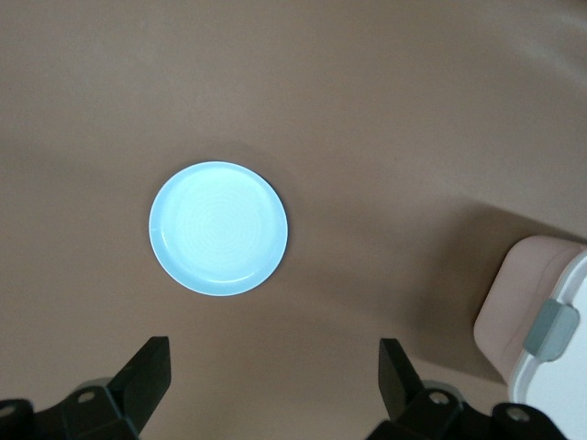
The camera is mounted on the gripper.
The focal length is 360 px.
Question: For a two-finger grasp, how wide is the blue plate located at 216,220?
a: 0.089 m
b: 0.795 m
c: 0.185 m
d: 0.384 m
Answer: c

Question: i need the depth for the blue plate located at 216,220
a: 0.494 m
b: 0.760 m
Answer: a

